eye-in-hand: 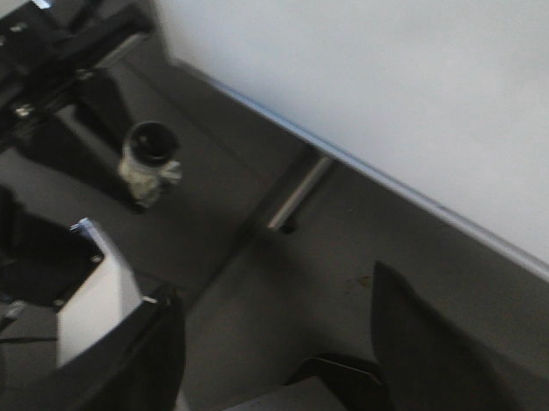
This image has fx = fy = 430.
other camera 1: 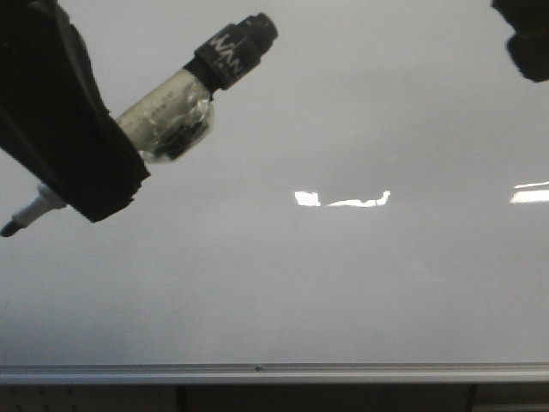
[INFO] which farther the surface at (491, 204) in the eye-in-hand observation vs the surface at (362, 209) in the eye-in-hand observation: surface at (362, 209) in the eye-in-hand observation
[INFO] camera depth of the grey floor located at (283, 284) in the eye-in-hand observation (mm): 1208
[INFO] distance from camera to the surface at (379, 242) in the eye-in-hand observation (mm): 1150
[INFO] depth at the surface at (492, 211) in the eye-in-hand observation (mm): 390
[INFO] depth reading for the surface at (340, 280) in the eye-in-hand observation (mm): 1145
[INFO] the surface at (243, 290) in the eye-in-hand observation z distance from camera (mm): 1253
